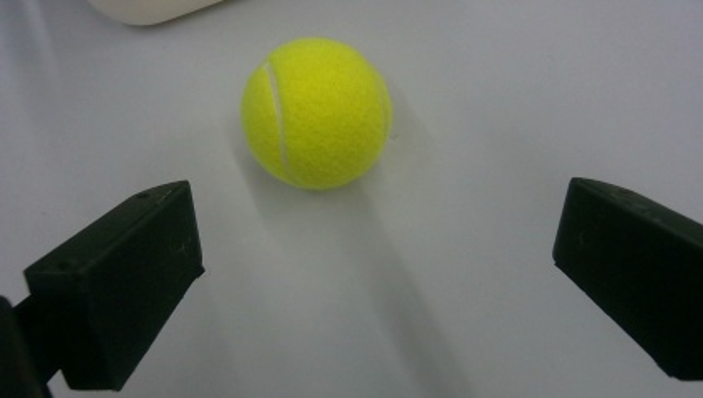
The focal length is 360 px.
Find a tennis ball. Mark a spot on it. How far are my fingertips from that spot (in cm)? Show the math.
Where the fingertips would meet: pixel (379, 219), depth ≈ 11.2 cm
Tennis ball: pixel (317, 113), depth ≈ 13.6 cm
Forward = object depth − fingertip depth = 13.6 − 11.2 = 2.4 cm
Right of the fingertips ≈ -2.1 cm
Down from the fingertips ≈ -3.9 cm
Total distance = √(forward² + right² + down²) = √(2.4² + (-2.1)² + (-3.9)²) = 5.0 cm
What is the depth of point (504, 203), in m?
0.191
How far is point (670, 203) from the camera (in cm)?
19.5
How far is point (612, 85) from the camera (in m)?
0.223
